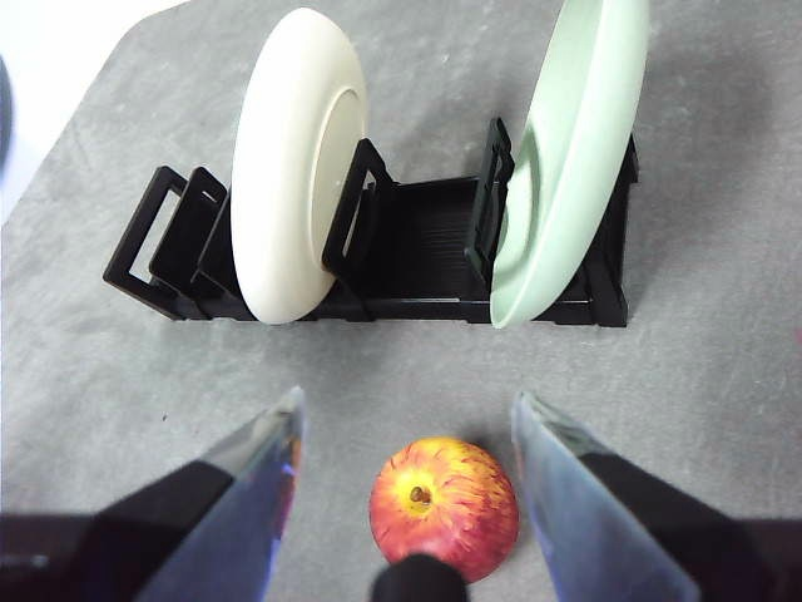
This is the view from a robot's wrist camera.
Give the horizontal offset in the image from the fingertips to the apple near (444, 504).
right by 16 mm
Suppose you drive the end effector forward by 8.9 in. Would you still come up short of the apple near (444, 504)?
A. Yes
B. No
B
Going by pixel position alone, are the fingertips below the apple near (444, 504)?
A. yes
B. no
B
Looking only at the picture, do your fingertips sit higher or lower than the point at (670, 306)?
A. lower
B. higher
A
